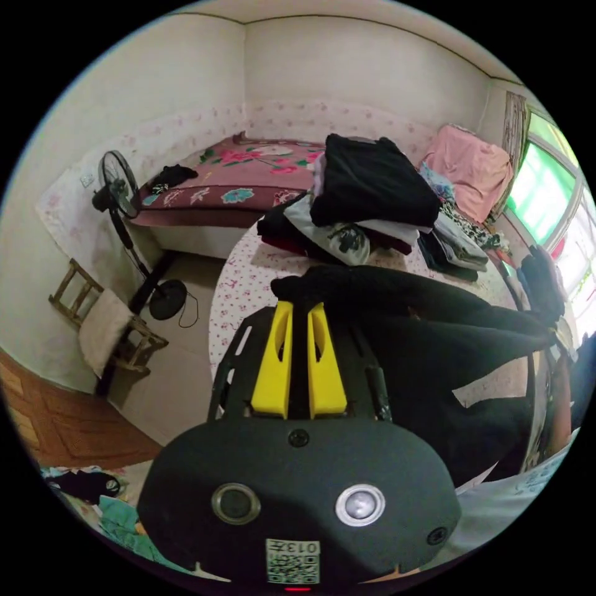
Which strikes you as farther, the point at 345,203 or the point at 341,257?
the point at 341,257

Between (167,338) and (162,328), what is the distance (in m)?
0.117

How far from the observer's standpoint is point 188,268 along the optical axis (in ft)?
4.897

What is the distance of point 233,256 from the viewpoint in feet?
1.648

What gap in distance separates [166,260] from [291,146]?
6.437ft

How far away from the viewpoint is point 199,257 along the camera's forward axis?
155.6 cm

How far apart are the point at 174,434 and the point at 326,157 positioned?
1707 millimetres

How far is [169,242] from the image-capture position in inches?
48.99

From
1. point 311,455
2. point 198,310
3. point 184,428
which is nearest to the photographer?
point 311,455

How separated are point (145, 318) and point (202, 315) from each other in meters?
0.630

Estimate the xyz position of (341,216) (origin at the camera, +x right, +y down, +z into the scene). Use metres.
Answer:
(0.083, -0.176, 0.330)

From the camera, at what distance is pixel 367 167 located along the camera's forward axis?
320mm

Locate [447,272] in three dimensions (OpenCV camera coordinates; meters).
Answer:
(0.557, -0.113, 0.519)

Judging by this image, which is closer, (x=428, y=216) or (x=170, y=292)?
(x=428, y=216)

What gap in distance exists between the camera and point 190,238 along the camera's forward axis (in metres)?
1.154

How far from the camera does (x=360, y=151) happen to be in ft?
1.173

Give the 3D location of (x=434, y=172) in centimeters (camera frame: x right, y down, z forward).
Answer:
(151.7, -145.9, 128.3)

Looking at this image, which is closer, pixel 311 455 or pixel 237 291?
pixel 311 455

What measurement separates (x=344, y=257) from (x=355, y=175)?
0.653 ft

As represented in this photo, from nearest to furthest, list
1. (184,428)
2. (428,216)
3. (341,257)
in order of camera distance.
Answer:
(428,216) < (341,257) < (184,428)

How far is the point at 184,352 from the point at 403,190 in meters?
1.526

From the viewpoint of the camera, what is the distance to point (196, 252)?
51.66 inches

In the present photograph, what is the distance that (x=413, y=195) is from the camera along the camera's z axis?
28.4 cm
